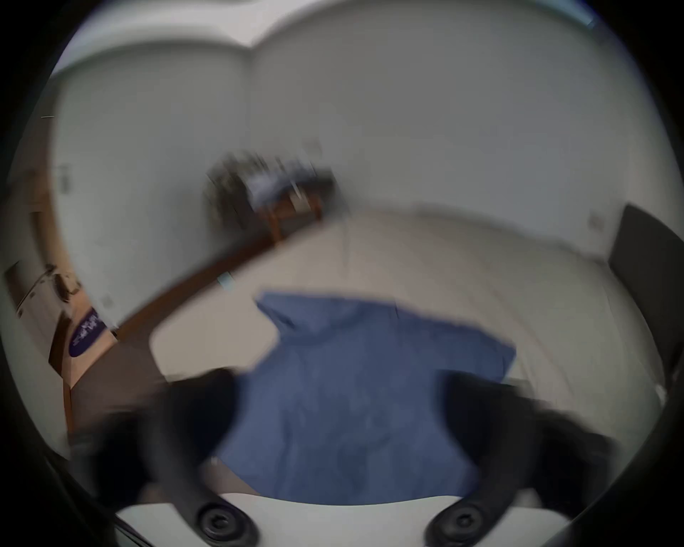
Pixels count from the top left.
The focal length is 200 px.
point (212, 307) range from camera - 54.4cm
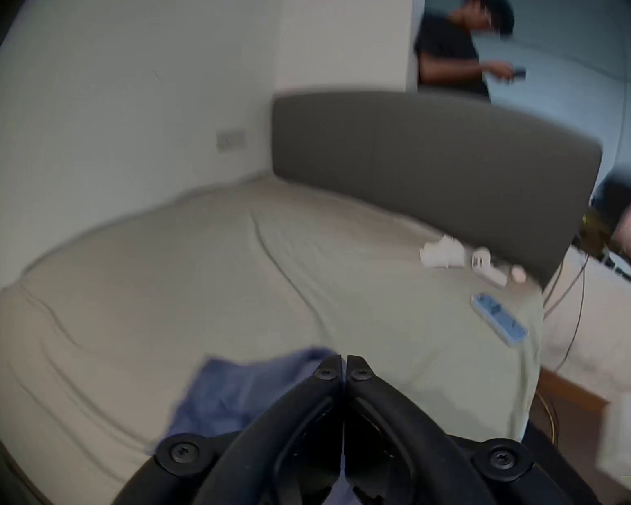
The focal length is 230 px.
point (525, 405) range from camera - 23.2cm
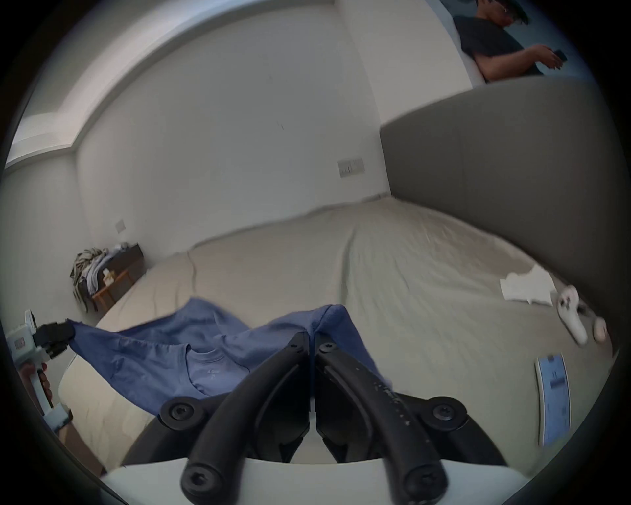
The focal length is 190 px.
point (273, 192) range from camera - 122.6cm
